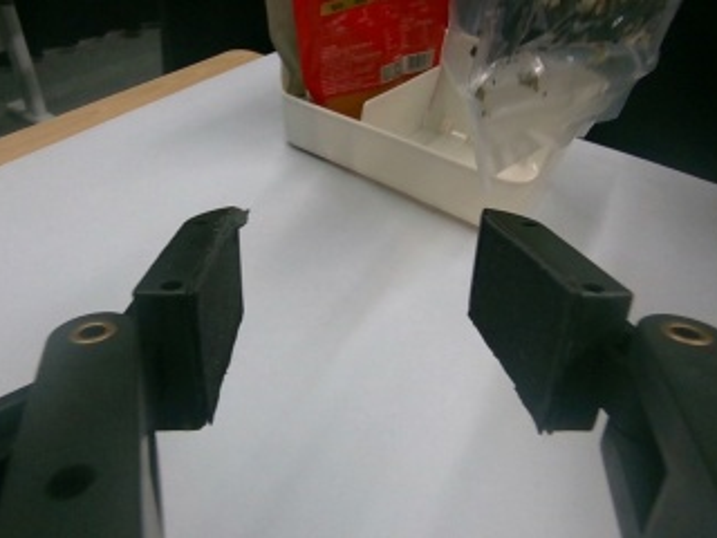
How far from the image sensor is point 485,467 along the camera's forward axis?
234 mm

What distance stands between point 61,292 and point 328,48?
251mm

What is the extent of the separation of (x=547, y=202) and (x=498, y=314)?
1.155 feet

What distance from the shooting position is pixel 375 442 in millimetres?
234

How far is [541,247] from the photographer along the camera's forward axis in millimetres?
92

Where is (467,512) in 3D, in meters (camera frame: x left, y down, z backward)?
(-0.047, 0.107, -0.217)

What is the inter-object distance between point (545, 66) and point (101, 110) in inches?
15.81

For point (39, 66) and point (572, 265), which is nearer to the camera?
point (572, 265)

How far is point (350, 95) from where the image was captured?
397 millimetres

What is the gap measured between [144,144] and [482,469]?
14.08 inches

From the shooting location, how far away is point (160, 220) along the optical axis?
331 mm

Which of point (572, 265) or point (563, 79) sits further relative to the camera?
point (563, 79)

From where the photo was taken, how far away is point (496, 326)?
10.2cm

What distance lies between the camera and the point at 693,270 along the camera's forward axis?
38.0cm

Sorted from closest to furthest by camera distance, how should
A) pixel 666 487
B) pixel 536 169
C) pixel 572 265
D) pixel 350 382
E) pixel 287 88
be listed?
1. pixel 666 487
2. pixel 572 265
3. pixel 350 382
4. pixel 536 169
5. pixel 287 88

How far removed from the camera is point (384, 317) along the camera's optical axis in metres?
0.29

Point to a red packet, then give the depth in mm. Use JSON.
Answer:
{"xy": [361, 52], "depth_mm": 380}

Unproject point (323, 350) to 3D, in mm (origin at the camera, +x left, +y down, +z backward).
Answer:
(20, 46, -270)
